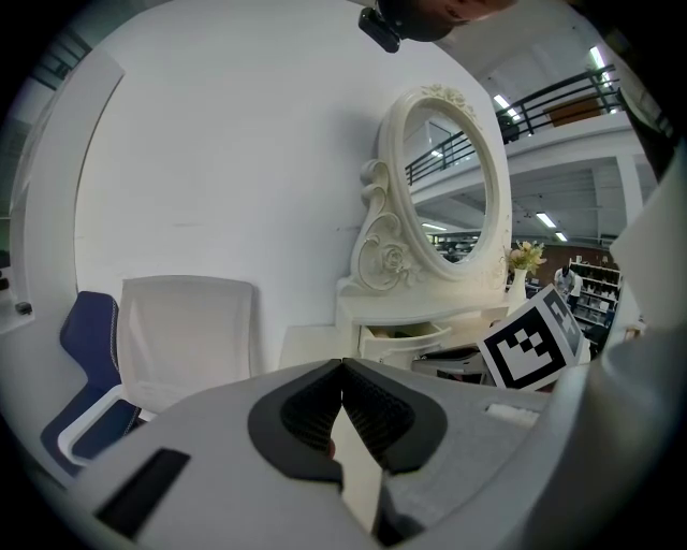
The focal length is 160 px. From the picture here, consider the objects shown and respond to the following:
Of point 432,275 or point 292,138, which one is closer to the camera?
point 292,138

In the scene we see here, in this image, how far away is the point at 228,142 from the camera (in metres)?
0.287

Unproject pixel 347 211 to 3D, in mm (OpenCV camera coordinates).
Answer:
(11, -161, 389)

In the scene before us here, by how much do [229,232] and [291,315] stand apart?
0.255 metres

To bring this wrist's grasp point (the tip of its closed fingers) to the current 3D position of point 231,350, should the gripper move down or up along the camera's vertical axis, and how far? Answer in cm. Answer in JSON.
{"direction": "down", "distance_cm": 10.4}

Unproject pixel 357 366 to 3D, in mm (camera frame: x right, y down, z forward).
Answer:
(10, 58, 93)

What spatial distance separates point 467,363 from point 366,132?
540mm

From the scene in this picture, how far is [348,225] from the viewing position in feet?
1.297

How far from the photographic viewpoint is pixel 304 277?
38.9cm

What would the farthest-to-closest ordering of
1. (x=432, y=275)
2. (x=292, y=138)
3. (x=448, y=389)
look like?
1. (x=432, y=275)
2. (x=292, y=138)
3. (x=448, y=389)

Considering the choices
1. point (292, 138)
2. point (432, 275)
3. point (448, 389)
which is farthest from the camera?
point (432, 275)

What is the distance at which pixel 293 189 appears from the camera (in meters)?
0.353

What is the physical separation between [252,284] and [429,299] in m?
0.458

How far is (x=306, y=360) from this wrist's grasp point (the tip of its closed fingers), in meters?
0.212

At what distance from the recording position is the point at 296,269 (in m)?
0.382

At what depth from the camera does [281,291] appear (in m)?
0.381

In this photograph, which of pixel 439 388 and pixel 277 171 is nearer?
pixel 439 388

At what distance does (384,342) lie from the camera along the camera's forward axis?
21.8 centimetres

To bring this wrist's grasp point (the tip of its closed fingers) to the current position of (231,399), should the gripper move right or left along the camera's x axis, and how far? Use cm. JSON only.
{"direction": "left", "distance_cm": 5.6}

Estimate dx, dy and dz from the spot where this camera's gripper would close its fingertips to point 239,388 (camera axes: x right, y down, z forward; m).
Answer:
(-0.057, 0.001, -0.049)

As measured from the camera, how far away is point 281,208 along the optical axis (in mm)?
355

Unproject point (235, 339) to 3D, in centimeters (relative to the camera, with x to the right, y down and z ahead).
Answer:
(-22.3, 13.5, 28.7)

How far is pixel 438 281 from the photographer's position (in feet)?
1.420

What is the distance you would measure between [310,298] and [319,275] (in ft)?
0.200

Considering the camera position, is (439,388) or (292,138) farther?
(292,138)

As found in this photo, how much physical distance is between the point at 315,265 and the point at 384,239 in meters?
0.181

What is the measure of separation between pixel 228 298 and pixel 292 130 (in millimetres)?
435
